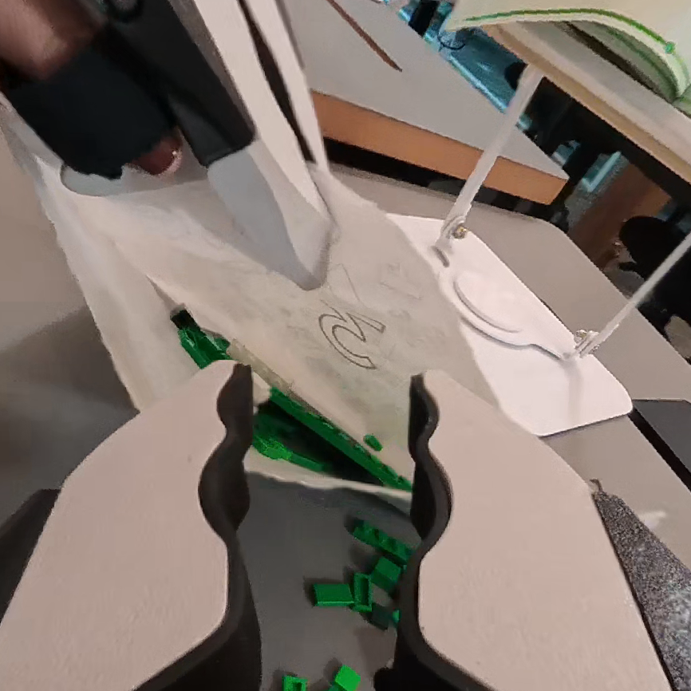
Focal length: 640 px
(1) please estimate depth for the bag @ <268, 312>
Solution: About 18.6 cm.
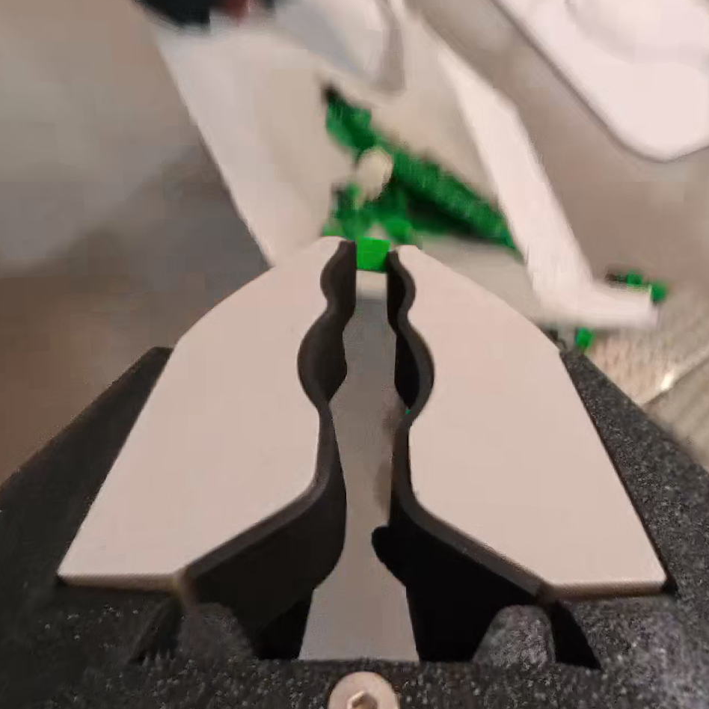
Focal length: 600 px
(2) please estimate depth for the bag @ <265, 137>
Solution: About 19.6 cm.
